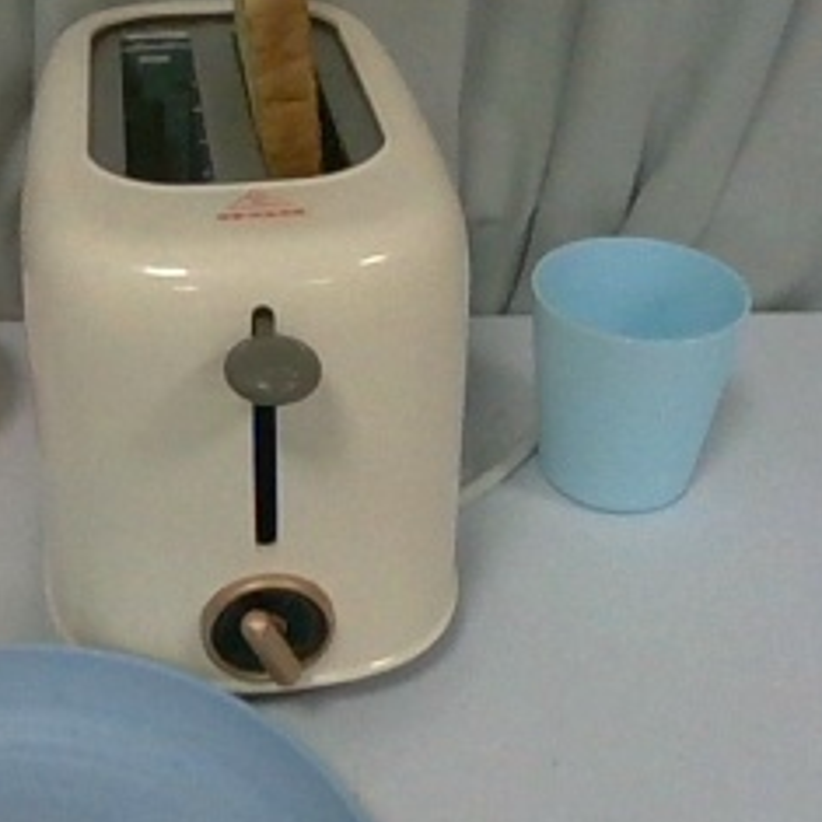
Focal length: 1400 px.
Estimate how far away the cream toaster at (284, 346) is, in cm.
39.4
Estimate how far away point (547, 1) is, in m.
0.547
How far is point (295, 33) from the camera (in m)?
0.424
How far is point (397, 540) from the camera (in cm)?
41.2
